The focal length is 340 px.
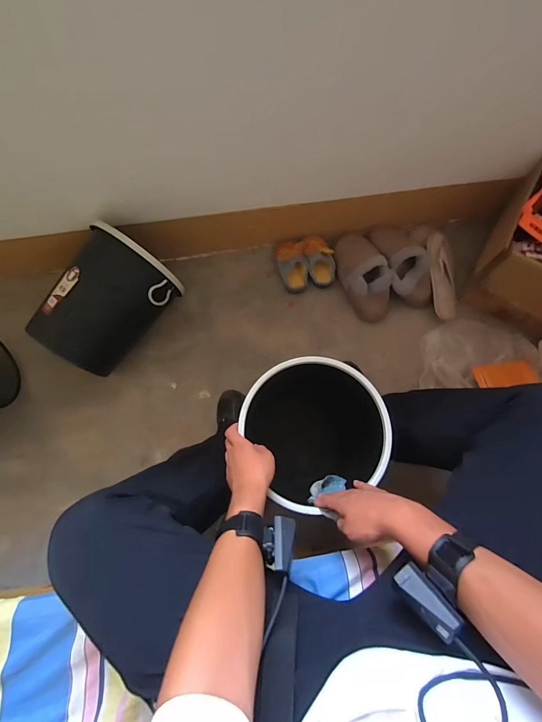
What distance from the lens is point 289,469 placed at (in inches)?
34.43

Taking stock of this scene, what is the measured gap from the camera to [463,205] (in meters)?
1.002

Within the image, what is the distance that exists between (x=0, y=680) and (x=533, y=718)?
2.139ft

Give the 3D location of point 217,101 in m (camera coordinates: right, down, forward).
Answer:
(-0.129, -0.622, 0.805)

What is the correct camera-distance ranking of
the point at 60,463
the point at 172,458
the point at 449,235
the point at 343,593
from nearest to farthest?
the point at 343,593
the point at 172,458
the point at 60,463
the point at 449,235

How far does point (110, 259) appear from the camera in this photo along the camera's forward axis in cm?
80.8

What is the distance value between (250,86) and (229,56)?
70 millimetres

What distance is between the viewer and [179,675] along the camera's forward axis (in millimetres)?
286

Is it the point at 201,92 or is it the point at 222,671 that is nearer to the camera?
the point at 222,671

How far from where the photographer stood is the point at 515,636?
30.0 centimetres

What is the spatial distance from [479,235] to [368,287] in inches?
16.19

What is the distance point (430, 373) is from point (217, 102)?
864 mm

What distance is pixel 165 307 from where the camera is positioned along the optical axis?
36.63 inches

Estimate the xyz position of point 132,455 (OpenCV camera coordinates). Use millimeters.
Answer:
(-365, 248, 882)

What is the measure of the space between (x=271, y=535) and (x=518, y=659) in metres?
0.262

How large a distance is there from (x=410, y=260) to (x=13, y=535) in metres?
1.253

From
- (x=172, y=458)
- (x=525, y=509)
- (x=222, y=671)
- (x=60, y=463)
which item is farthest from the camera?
(x=60, y=463)

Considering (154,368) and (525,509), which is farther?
(154,368)

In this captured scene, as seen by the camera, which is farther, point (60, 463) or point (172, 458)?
point (60, 463)

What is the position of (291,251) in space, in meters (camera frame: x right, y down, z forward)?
(0.060, -0.313, 0.954)

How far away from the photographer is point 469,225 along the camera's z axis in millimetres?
1021

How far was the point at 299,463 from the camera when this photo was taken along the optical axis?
34.48 inches

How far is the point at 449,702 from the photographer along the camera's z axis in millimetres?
360
